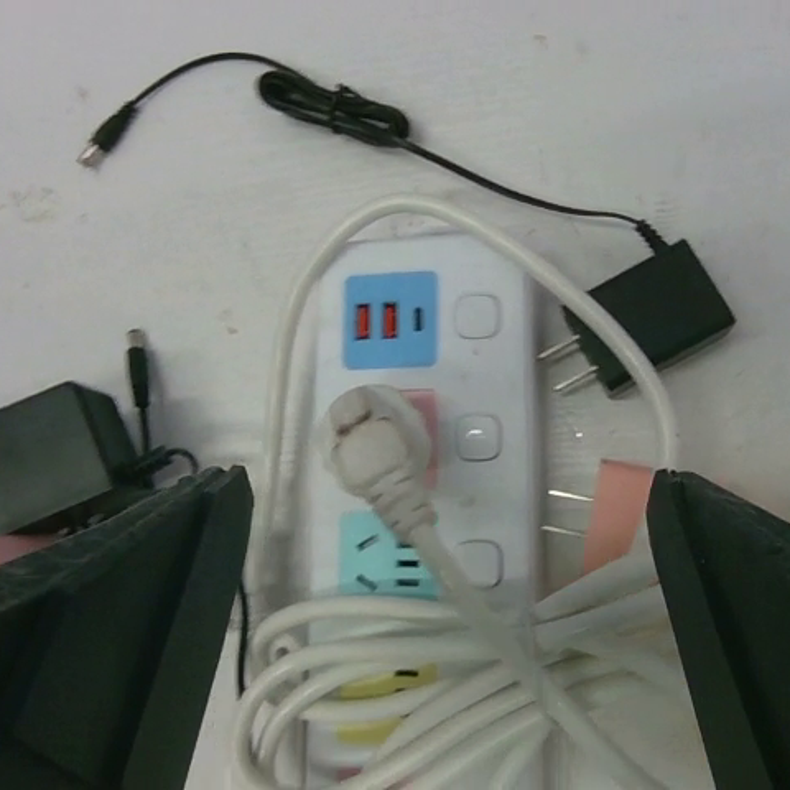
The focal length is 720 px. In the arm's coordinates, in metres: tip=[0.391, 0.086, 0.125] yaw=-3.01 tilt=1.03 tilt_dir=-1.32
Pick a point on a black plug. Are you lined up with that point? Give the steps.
Black plug: at (662, 300)
Going straight down, the gripper lands at: (503, 488)
Offset right in the image ≈ 0.054 m
Offset up in the image ≈ 0.063 m
Image right, in the arm's axes = (cos(yaw), sin(yaw)) = (cos(-3.01), sin(-3.01)) = (-0.991, -0.131)
Image up, in the arm's axes = (-sin(yaw), cos(yaw)) = (0.131, -0.991)
Move = offset right × image right + offset up × image up = 0.054 × (-0.991, -0.131) + 0.063 × (0.131, -0.991) = (-0.045, -0.070) m
New position = tip + move = (0.391, 0.086) + (-0.045, -0.070) = (0.346, 0.016) m
Distance to move = √((-0.045)² + (-0.070)²) = 0.083 m
Lined up (within 0.02 m)? 0.083 ≥ 0.02, so no
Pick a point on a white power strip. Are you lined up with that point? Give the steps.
White power strip: at (423, 316)
Going straight down, the gripper lands at: (503, 488)
Offset right in the image ≈ -0.028 m
Offset up in the image ≈ 0.059 m
Image right, in the arm's axes = (cos(yaw), sin(yaw)) = (cos(-3.01), sin(-3.01)) = (-0.991, -0.131)
Image up, in the arm's axes = (-sin(yaw), cos(yaw)) = (0.131, -0.991)
Move = offset right × image right + offset up × image up = -0.028 × (-0.991, -0.131) + 0.059 × (0.131, -0.991) = (0.035, -0.055) m
New position = tip + move = (0.391, 0.086) + (0.035, -0.055) = (0.426, 0.031) m
Distance to move = √(0.035² + (-0.055)²) = 0.065 m
Lined up (within 0.02 m)? 0.065 ≥ 0.02, so no
